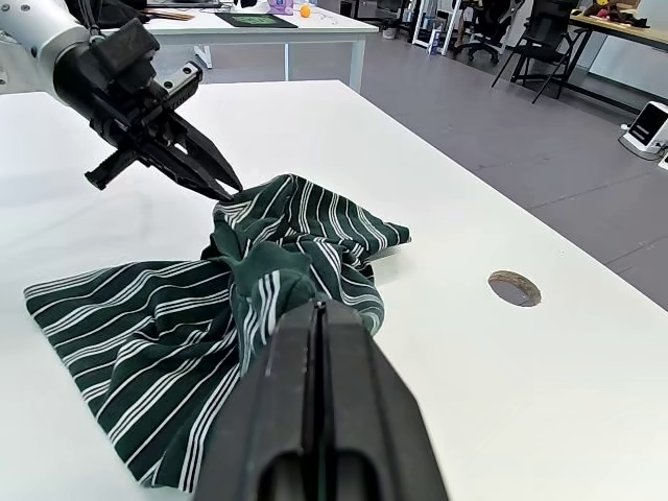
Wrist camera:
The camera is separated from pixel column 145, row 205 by 37.0 centimetres.
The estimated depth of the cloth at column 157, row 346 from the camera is 23.4 centimetres.
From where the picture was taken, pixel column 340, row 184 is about 43.6 centimetres away.
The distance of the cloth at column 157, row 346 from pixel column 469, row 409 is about 23.6 centimetres.
